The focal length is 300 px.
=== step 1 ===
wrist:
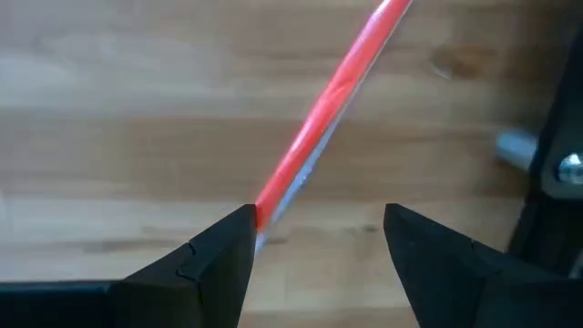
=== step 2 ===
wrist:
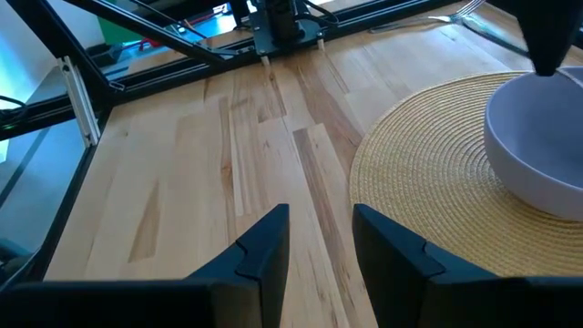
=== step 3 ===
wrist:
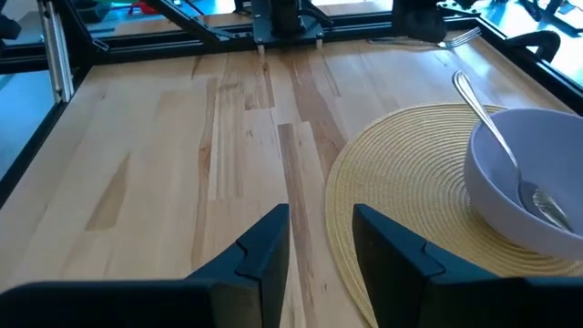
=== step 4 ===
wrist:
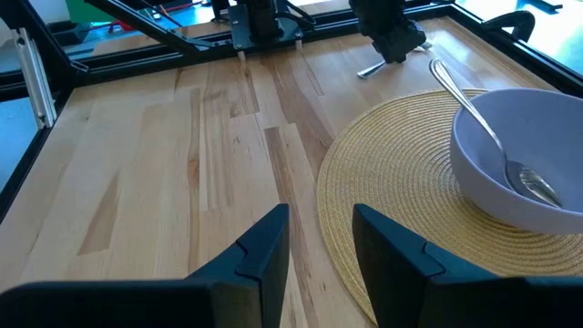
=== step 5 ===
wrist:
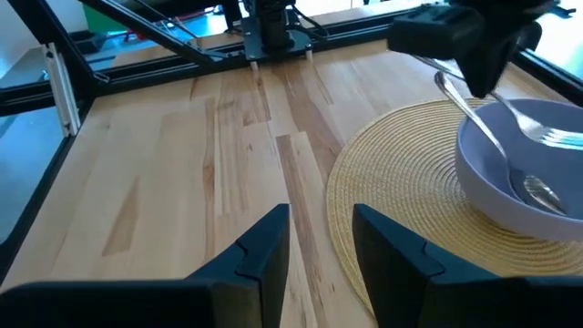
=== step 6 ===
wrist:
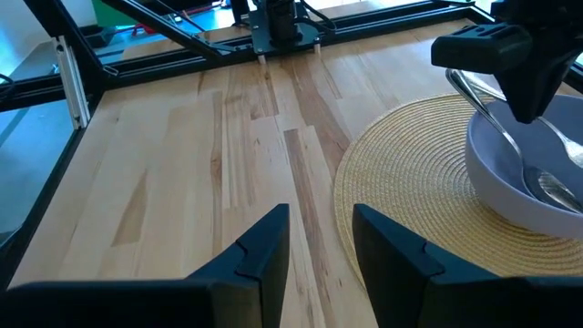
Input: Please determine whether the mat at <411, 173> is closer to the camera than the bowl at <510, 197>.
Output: Nope
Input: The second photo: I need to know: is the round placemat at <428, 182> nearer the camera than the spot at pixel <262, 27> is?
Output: Yep
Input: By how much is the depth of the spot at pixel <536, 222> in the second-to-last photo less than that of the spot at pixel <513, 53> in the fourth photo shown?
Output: 24.3 centimeters
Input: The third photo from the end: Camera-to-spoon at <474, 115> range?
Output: ~27.4 centimeters
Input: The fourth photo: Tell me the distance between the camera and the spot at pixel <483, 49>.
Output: ~48.0 centimeters
